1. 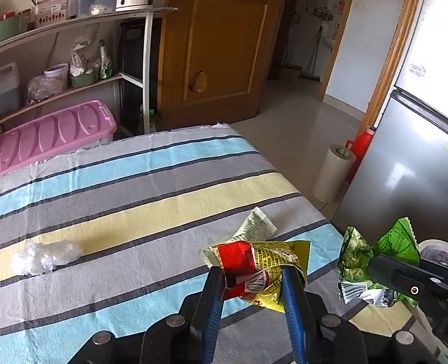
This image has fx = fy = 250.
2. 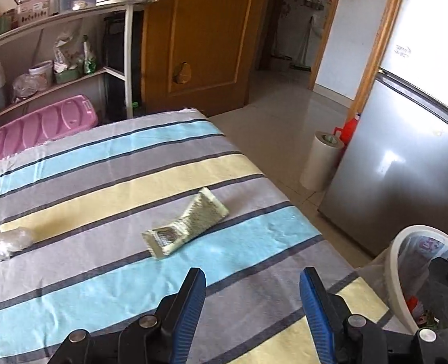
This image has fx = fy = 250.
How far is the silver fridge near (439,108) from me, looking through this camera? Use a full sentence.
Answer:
The range from the camera to the silver fridge near (439,108) is 0.465 m.
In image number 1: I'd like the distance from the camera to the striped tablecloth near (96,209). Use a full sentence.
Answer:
The distance from the camera to the striped tablecloth near (96,209) is 0.252 m.
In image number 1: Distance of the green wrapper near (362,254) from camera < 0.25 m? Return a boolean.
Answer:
true
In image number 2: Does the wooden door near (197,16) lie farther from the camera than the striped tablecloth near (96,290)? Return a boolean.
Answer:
true
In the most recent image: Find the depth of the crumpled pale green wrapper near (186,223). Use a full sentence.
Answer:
The crumpled pale green wrapper near (186,223) appears at a camera distance of 0.206 m.
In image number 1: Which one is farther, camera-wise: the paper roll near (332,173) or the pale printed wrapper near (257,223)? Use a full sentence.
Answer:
Of the two, the paper roll near (332,173) and the pale printed wrapper near (257,223), the farther is the paper roll.
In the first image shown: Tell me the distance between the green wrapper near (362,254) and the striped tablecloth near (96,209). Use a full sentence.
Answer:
The real-world distance between the green wrapper near (362,254) and the striped tablecloth near (96,209) is approximately 0.262 m.
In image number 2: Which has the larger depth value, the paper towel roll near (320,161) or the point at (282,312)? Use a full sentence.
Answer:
For the paper towel roll near (320,161) versus the point at (282,312), the deeper object is the paper towel roll near (320,161).
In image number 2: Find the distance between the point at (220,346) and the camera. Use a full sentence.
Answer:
The depth of the point at (220,346) is 0.142 m.
